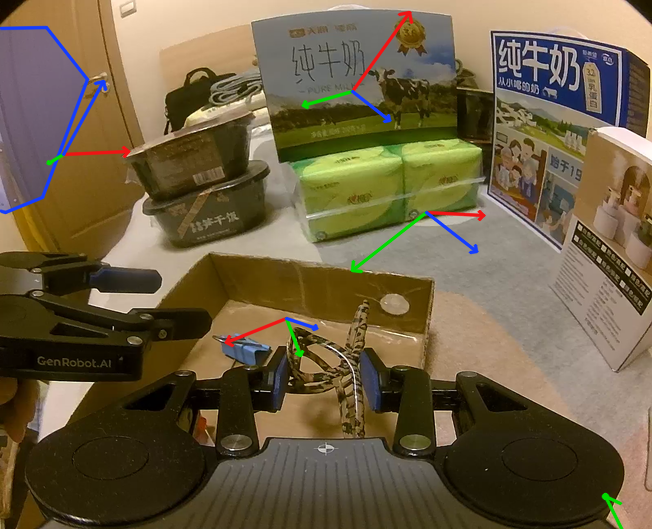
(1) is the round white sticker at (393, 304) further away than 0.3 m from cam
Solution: no
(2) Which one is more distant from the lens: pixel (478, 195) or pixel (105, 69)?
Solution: pixel (105, 69)
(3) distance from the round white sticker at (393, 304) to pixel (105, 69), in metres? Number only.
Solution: 1.688
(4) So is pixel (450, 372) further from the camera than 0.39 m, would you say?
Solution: no
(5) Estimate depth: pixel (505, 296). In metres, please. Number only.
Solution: 0.274
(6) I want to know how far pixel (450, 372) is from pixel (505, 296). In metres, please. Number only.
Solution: 0.113
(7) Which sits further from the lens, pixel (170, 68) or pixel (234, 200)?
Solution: pixel (170, 68)
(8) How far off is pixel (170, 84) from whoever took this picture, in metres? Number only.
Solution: 1.057
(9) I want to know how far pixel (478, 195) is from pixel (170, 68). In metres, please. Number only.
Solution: 1.395
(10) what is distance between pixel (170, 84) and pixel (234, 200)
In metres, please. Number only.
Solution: 1.185
